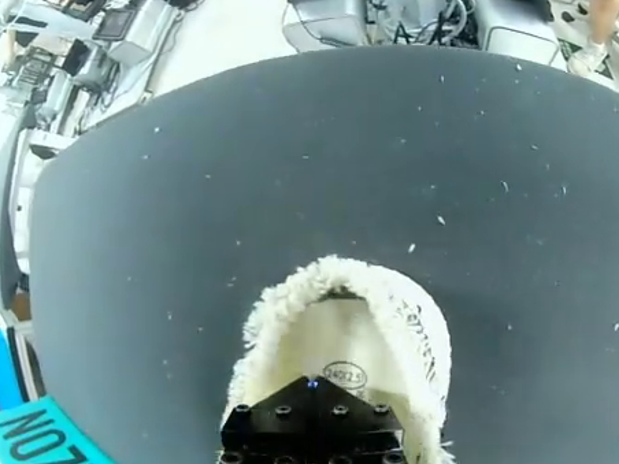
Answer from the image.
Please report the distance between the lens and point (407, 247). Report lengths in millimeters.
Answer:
Approx. 118 millimeters.
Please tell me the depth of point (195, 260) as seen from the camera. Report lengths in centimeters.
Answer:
Approx. 15.7 centimeters.
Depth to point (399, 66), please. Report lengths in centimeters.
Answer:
Approx. 12.6 centimeters.
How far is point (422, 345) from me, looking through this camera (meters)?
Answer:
Approx. 0.070 meters.
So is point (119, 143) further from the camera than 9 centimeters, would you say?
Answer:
Yes.
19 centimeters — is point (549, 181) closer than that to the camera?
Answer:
Yes.
